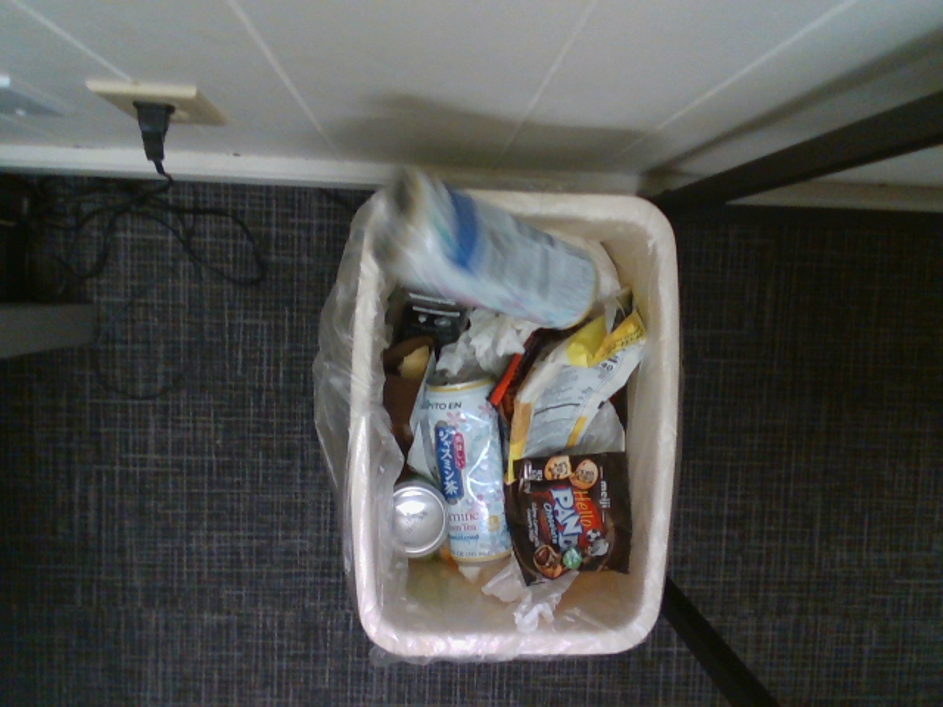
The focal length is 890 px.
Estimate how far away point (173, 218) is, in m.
0.946
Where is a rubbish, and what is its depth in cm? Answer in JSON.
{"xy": [568, 517], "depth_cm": 67.2}
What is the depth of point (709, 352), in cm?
102.5
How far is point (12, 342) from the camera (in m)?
0.771
